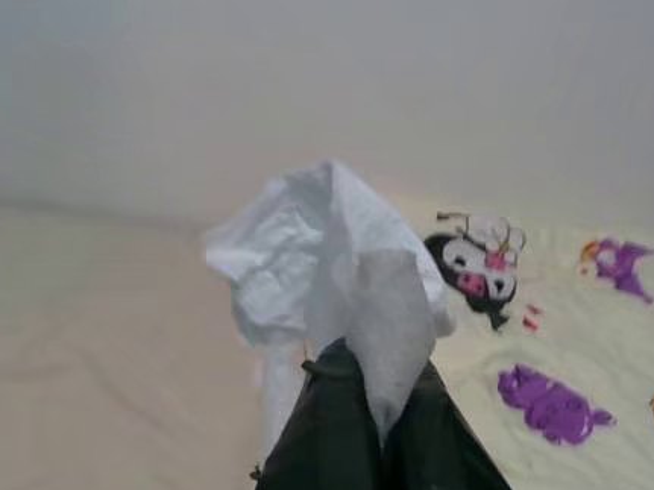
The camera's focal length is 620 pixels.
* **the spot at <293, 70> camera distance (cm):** 91.5
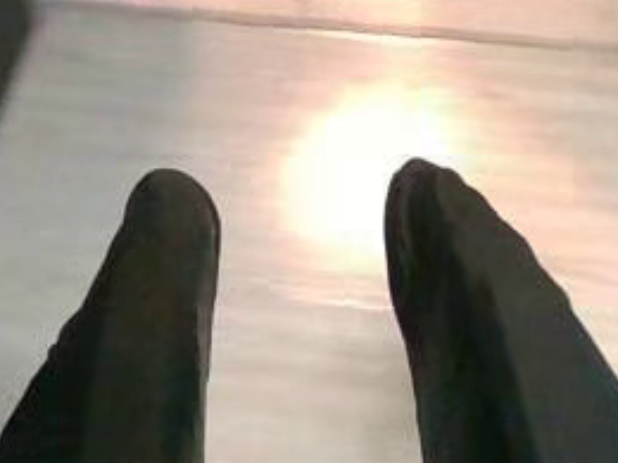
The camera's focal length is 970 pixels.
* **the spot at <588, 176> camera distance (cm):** 105.3
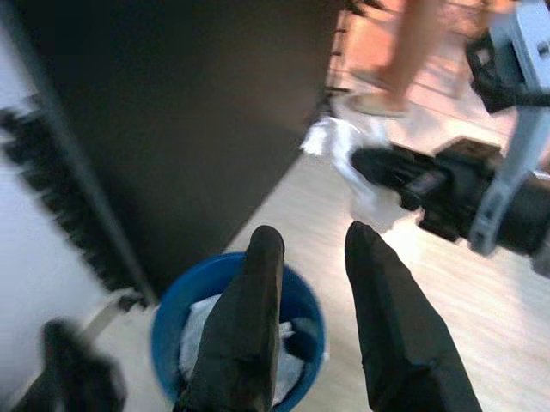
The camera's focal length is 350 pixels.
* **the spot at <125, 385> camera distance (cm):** 75.7
